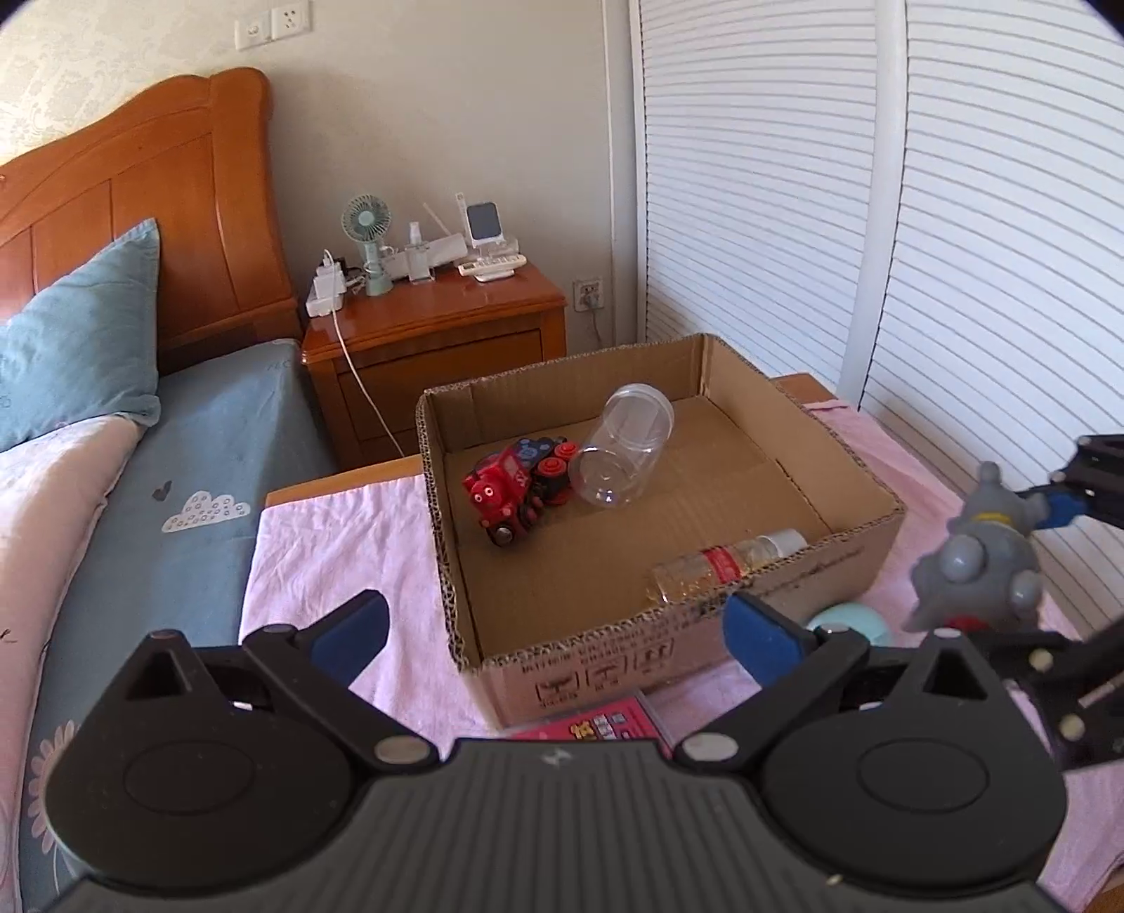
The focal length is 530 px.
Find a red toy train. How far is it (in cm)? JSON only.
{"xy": [509, 486], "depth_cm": 32.5}
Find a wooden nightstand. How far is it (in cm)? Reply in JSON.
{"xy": [454, 328], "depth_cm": 86.4}
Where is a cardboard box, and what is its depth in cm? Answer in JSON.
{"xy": [548, 622], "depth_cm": 29.0}
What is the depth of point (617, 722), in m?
0.24
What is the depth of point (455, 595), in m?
0.23
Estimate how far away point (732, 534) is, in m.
0.33
